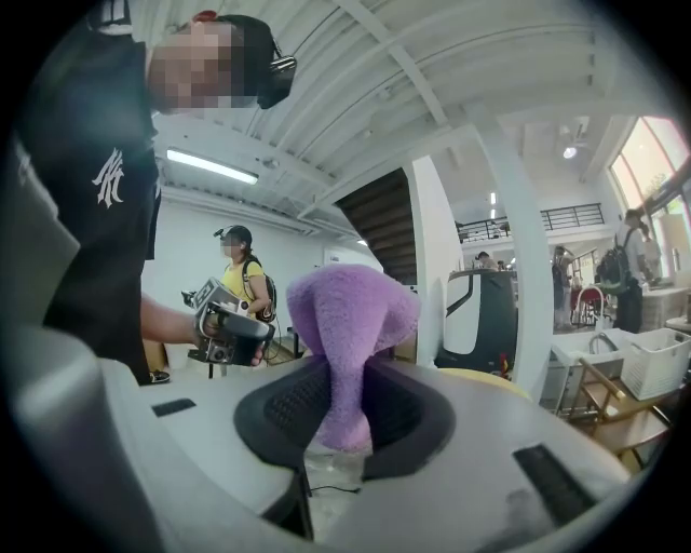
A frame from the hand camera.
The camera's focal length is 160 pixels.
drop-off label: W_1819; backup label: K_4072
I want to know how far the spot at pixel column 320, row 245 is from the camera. 3.72 meters, roughly.
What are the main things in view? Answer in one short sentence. A fuzzy purple cloth, a gripper, several people, a white basket and a ceiling light are in view.
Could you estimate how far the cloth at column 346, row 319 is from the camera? Close to 0.10 meters.
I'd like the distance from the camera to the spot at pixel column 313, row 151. It's roughly 1.65 meters from the lens.
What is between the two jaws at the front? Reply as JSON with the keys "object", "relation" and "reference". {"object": "purple cloth", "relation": "in", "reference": "gripper jaws"}
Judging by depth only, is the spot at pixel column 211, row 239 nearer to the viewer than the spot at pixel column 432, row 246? no
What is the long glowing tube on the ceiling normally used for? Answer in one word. Lighting
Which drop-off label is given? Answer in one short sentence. The drop-off label is W_1819.
